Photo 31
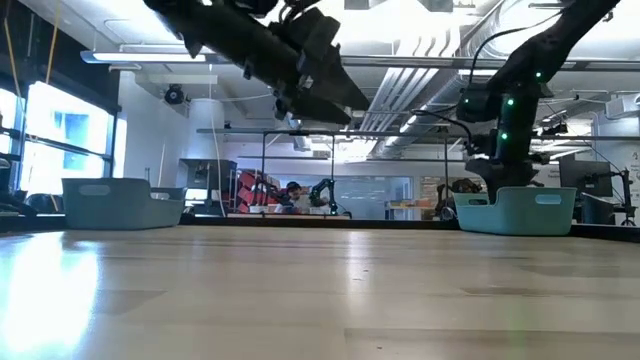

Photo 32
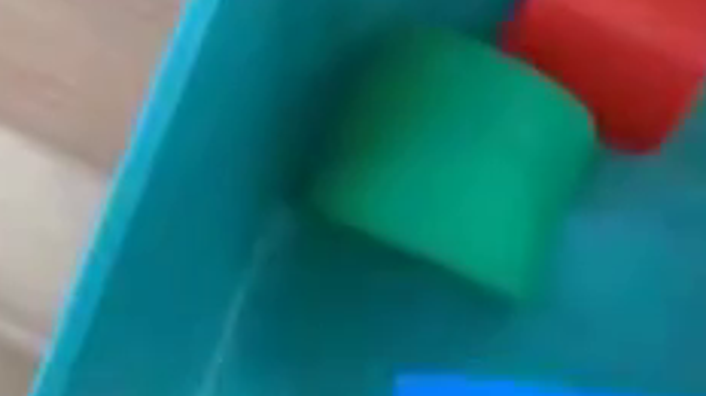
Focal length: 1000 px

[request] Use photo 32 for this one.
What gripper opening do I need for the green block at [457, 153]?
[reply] about 1.4 inches
